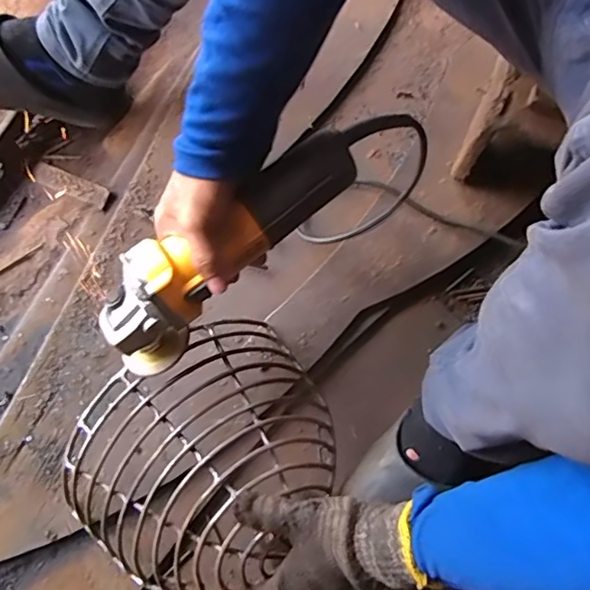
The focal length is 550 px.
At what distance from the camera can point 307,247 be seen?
0.638m

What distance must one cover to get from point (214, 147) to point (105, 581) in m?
0.443

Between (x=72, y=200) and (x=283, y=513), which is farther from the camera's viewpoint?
(x=72, y=200)

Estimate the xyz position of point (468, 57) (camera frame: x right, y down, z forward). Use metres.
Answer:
(0.217, -0.297, 0.717)

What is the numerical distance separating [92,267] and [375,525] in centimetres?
41.4

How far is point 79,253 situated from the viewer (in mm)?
658

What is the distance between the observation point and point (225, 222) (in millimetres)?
453

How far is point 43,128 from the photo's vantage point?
735mm

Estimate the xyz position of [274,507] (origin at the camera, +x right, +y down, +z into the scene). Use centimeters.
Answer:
(-1.7, 17.7, 45.5)

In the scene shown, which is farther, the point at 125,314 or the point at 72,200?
the point at 72,200

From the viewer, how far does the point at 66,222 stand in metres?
0.678

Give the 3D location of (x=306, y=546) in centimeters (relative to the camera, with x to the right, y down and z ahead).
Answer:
(0.9, 20.6, 44.6)

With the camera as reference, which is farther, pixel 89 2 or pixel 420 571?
pixel 89 2

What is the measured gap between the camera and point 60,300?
0.645m

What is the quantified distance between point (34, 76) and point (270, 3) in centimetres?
41.2

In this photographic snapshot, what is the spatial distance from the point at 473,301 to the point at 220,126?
37.2 cm

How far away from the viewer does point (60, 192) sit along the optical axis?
680 millimetres

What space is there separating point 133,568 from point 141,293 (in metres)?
0.281

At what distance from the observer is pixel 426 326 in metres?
0.642

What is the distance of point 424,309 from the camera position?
0.645 m

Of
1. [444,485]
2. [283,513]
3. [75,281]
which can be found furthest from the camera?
[75,281]

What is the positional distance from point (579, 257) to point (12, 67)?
0.649m

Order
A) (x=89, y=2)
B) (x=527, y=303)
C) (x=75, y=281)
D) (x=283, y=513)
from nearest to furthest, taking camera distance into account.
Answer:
(x=527, y=303) → (x=283, y=513) → (x=89, y=2) → (x=75, y=281)
